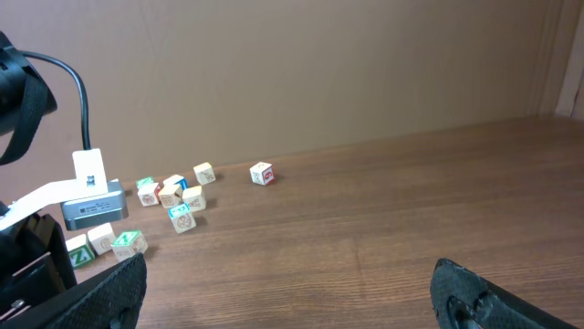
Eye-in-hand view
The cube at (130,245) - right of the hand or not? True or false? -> false
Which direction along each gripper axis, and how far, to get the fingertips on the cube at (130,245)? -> left by 8.5 inches, down by 7.6 inches and forward by 9.5 inches
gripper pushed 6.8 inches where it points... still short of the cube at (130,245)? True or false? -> true
